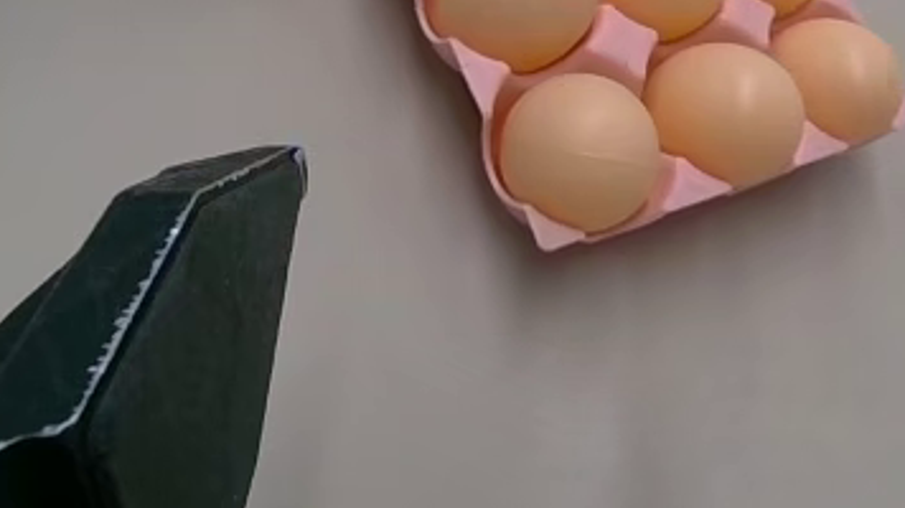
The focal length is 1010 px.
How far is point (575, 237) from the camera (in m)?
0.230
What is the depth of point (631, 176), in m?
0.233
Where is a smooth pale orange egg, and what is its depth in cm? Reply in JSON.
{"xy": [728, 110], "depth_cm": 25.5}
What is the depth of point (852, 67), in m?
0.280
